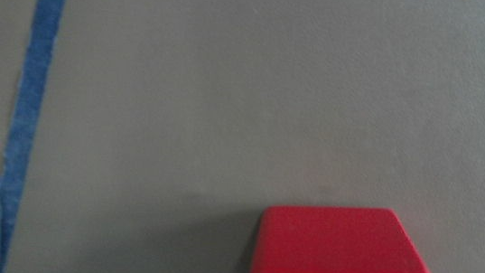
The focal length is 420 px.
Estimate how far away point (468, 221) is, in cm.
16.2
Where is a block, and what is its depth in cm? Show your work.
Pixel: (330, 263)
Edges: (253, 263), (423, 263)
Size in the image = 423 - 253 = 170 px
Actual size ≈ 4.9 cm
Distance = focal length · actual size / size in the image = 420 · 4.9 / 170 = 12.1 cm
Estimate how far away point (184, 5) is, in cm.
15.2
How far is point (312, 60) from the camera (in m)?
0.154
